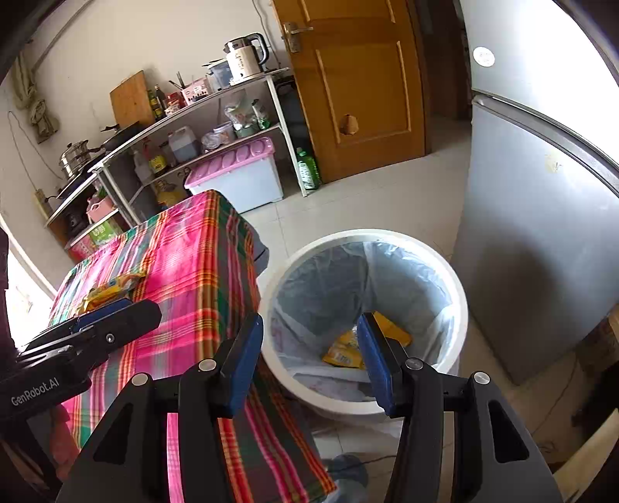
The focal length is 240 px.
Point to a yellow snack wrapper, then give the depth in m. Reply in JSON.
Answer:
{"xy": [344, 350], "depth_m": 0.353}

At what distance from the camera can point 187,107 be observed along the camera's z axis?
2.760 ft

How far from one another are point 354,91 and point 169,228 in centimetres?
118.1

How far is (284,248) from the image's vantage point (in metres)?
1.082

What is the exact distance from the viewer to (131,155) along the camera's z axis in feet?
3.837

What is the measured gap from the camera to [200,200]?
0.452 meters

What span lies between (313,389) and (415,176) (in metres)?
1.381

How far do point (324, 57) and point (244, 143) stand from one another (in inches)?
28.75

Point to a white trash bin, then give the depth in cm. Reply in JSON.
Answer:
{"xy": [459, 294], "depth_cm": 22.8}

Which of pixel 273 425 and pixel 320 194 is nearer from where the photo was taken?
pixel 273 425

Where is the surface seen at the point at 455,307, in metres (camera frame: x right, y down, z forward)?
(0.164, 0.053, 0.226)

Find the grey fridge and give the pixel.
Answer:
(542, 240)

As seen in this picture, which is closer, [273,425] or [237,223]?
[273,425]

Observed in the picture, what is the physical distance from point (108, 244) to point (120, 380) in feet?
1.451

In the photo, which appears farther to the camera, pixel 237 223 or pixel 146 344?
pixel 237 223

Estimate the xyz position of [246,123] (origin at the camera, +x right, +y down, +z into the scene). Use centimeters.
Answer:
(-36.4, -80.3, 120.2)

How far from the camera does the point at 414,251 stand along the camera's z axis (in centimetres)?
29.8

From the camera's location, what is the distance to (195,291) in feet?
0.884

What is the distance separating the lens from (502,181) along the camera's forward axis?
35.8 centimetres

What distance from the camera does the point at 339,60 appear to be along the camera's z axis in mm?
896
